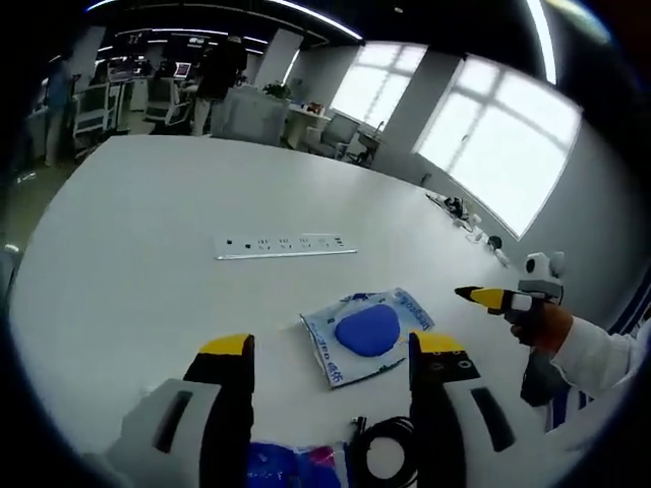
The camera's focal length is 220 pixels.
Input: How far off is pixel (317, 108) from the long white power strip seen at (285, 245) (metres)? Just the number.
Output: 3.47
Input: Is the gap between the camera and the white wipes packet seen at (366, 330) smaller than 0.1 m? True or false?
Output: False
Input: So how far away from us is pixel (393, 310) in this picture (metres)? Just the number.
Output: 0.33
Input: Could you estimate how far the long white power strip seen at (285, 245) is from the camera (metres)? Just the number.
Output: 0.38
